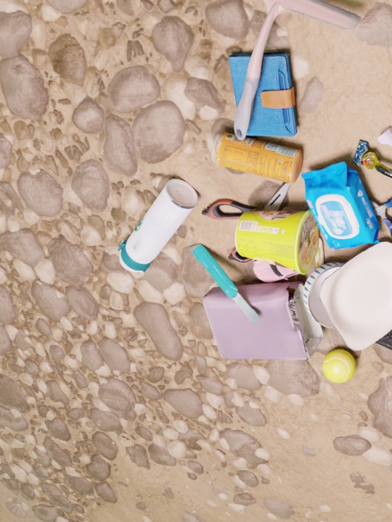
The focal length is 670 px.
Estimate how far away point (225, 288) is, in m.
1.24
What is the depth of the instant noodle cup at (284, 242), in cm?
115.0
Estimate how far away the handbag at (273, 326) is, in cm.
127.1
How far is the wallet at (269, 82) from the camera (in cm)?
106.3
